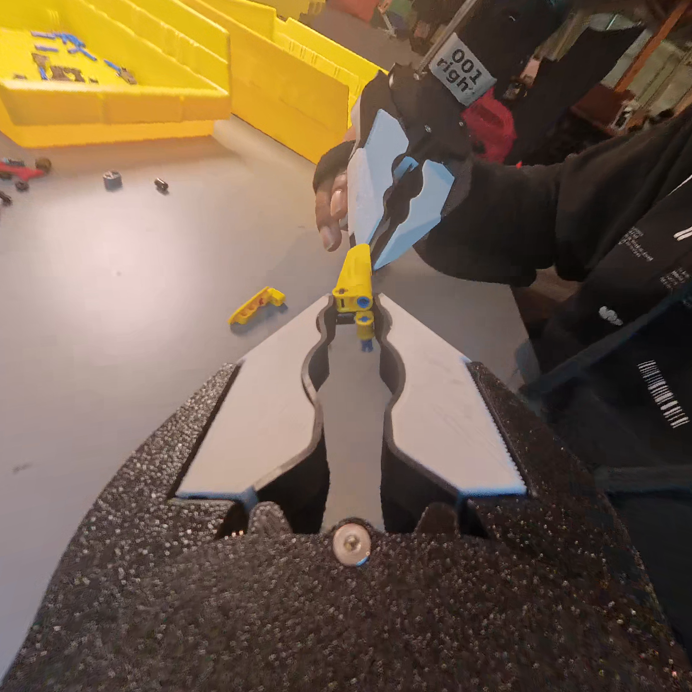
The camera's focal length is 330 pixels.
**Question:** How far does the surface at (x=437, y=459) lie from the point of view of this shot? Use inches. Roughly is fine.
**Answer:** 3 in

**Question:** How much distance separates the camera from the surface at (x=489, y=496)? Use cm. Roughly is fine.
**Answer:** 6 cm

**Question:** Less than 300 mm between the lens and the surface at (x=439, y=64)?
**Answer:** Yes

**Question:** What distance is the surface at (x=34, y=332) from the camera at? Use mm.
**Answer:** 189 mm

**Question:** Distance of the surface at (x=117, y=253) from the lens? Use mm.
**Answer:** 241 mm

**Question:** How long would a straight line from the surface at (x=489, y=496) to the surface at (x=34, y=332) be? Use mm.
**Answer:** 235 mm

